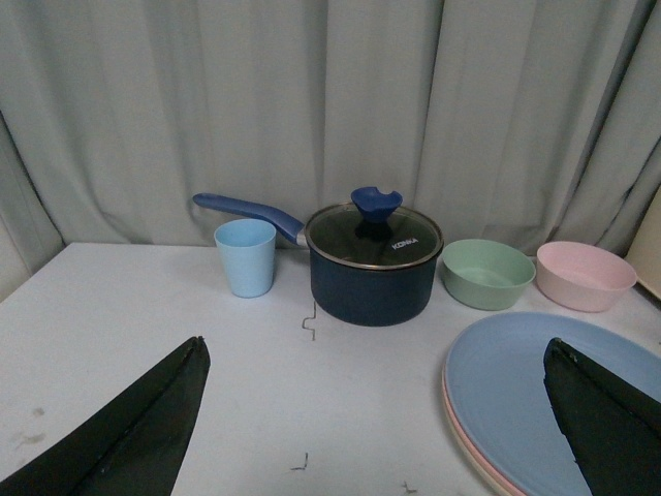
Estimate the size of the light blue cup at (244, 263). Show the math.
True size ≈ 10.3 cm
Endpoints: (244, 219), (244, 297)
Size in pixels = 297 − 219 = 78 px
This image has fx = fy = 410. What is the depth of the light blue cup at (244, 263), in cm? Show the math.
Distance = focal length × true size / size in pixels = 410 × 10.3 / 78 = 54.1 cm
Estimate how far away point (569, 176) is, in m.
0.552
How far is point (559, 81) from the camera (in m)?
0.495
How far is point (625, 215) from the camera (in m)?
0.593
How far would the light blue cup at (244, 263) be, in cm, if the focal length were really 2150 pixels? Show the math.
Distance = focal length × true size / size in pixels = 2150 × 10.3 / 78 = 283.9 cm
